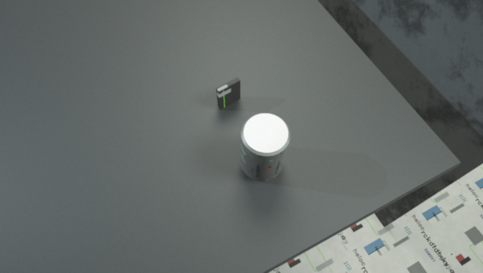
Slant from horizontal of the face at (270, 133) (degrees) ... 0
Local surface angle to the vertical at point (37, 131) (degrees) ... 90
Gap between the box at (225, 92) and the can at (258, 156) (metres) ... 0.10
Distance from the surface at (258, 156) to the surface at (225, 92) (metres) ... 0.17
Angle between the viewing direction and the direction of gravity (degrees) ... 28
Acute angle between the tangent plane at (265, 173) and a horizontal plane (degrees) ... 90
